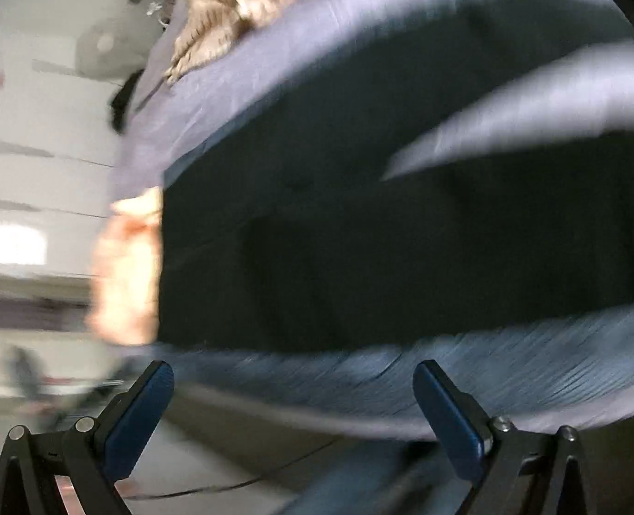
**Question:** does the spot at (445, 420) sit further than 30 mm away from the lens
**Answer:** yes

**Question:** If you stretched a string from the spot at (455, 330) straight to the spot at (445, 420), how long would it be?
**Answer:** 95 mm

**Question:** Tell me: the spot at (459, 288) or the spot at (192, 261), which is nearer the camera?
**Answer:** the spot at (459, 288)

